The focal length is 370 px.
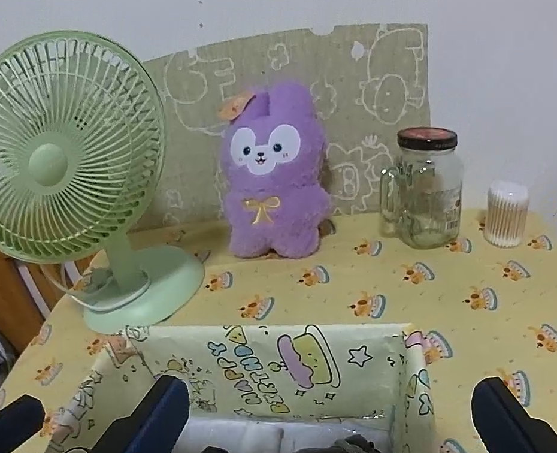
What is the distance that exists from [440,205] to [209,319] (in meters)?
0.291

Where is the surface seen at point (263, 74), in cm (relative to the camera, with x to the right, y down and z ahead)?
(-2.5, -21.0, 48.1)

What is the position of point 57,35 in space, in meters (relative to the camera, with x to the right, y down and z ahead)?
(-0.188, -0.164, 0.238)

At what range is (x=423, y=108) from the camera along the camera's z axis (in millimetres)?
467

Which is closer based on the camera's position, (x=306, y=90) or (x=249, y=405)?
(x=249, y=405)

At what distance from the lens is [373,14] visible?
423 millimetres

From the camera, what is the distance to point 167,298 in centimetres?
41.4

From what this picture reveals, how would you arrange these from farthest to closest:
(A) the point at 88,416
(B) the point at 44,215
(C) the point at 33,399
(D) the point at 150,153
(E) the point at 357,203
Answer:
(E) the point at 357,203 → (D) the point at 150,153 → (B) the point at 44,215 → (A) the point at 88,416 → (C) the point at 33,399

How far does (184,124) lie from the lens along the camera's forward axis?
527 mm

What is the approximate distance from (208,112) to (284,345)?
1.324 feet

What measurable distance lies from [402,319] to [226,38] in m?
0.422

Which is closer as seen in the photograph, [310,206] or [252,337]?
[252,337]

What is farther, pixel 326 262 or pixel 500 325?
pixel 326 262

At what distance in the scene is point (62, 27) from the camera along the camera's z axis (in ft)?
1.525

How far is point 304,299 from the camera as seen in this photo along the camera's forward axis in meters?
0.383

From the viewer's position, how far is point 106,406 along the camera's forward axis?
192mm

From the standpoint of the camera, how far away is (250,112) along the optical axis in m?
0.462

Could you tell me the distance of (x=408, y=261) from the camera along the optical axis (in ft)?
1.350

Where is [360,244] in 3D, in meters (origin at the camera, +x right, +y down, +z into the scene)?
(0.105, 0.023, 0.466)

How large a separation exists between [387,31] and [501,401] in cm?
47.6

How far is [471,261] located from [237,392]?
0.312 m

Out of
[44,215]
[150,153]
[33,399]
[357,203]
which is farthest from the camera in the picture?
[357,203]

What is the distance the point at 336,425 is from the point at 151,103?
0.301 m
